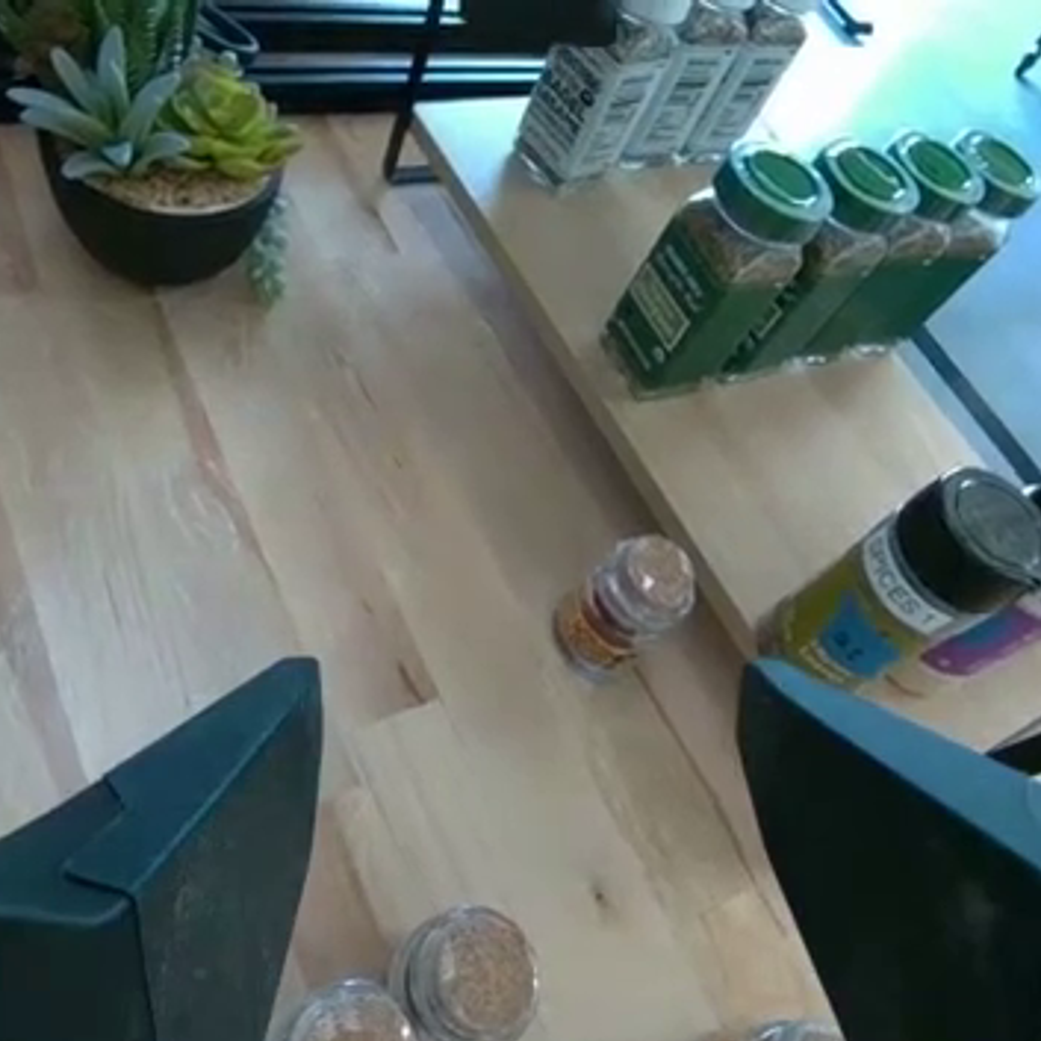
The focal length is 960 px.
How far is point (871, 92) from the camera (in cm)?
261.2
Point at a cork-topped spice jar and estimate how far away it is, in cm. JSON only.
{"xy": [358, 1012], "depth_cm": 25.0}
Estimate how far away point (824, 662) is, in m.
0.342
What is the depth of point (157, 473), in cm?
38.3
